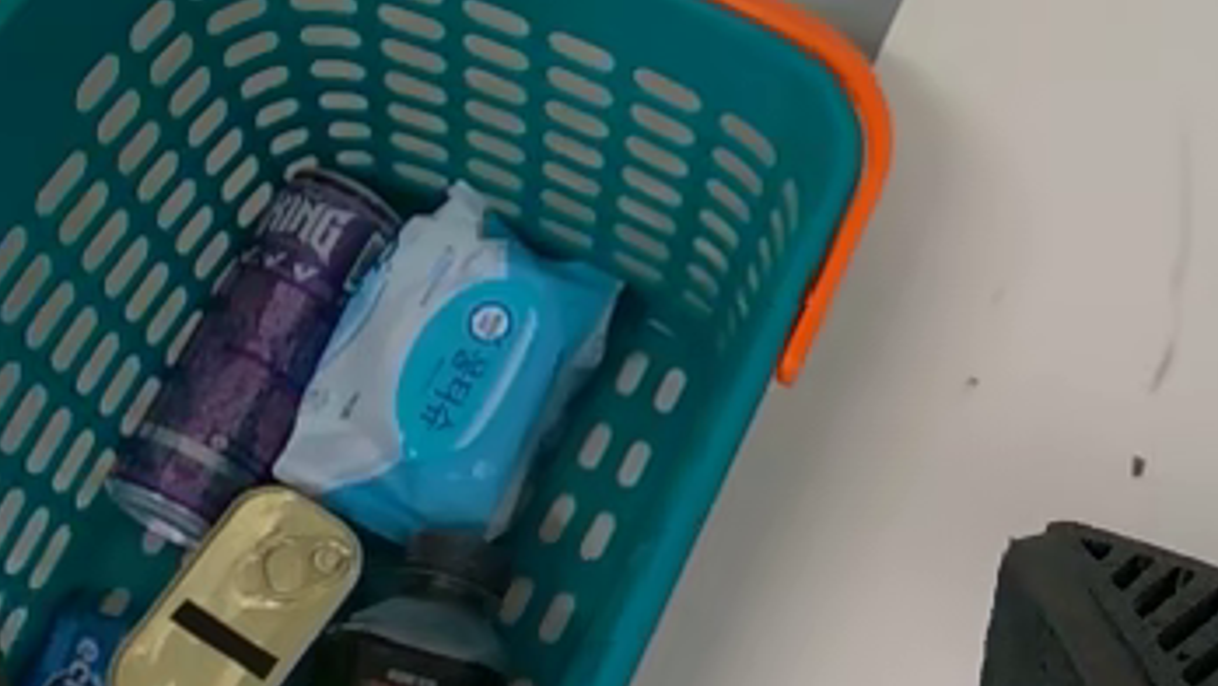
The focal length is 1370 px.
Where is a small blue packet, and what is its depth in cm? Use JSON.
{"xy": [460, 351], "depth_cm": 55.6}
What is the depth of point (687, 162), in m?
0.47
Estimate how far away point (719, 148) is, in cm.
45.7
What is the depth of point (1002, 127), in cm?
47.1
